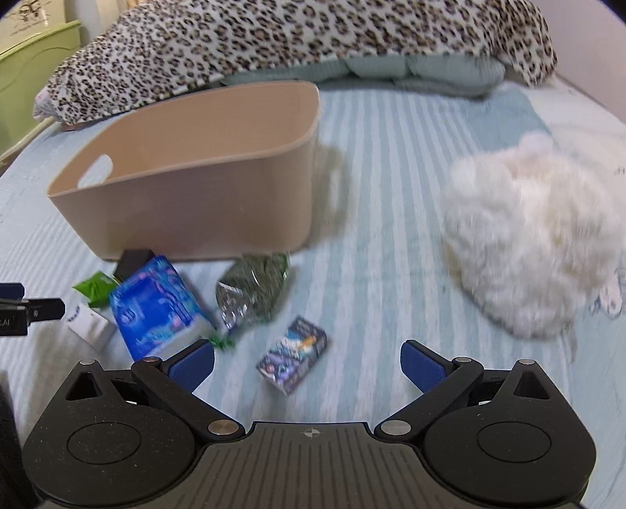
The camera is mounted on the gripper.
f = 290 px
Q1. What's the 3D distance the small printed box at (294, 361) to the spot at (136, 125)? [meters]
A1. 0.388 metres

Q2. What's the 3D distance the blue pack at (156, 309) to the spot at (105, 414)? [meters]
A2. 0.167 metres

Q3. What's the 3D distance the white fluffy plush at (532, 243) to the pale green pillow at (411, 66)? [meters]
A3. 0.570 metres

Q4. What's the 3D distance the spot at (395, 207) to the spot at (534, 219)? [meters]
A4. 0.157 metres

Q5. What's the 3D distance the spot at (427, 65) to the spot at (416, 281)? [meters]
A5. 0.539 metres

Q6. The pale green pillow at (411, 66) nearer to the lens than the white fluffy plush at (532, 243)?
A6. nope

Q7. What is the depth value of the spot at (395, 207)? [meters]
A7. 0.299 metres

